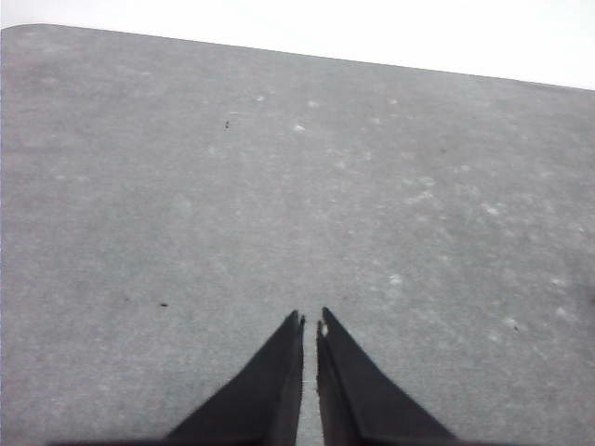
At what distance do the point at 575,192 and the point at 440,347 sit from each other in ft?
0.917

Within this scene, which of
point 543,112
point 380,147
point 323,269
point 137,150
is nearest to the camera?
point 323,269

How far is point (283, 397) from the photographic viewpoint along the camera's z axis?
0.263 ft

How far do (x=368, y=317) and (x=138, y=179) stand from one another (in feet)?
0.722

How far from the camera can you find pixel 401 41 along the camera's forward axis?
2.243ft

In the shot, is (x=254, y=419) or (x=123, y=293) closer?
(x=254, y=419)

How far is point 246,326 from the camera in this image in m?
0.249

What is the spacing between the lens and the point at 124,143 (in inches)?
15.56

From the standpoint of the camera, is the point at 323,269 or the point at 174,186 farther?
the point at 174,186

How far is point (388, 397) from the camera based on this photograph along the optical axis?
0.080 meters

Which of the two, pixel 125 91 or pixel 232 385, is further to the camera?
pixel 125 91

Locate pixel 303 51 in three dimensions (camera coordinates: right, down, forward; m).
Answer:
(-0.010, -0.278, 0.688)

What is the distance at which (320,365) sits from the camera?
0.108 metres

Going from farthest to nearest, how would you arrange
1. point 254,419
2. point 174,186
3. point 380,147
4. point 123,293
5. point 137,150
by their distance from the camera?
1. point 380,147
2. point 137,150
3. point 174,186
4. point 123,293
5. point 254,419

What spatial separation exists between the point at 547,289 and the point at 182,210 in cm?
27.8

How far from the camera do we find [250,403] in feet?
0.254

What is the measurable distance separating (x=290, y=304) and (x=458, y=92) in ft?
1.652

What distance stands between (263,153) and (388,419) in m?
0.361

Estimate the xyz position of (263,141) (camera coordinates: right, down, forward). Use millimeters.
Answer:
(-47, -83, 435)

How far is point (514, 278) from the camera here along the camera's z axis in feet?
1.033

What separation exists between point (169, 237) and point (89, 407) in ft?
0.418

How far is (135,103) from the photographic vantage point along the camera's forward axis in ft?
1.526

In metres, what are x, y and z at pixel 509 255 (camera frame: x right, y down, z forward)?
(0.157, 0.027, 0.335)
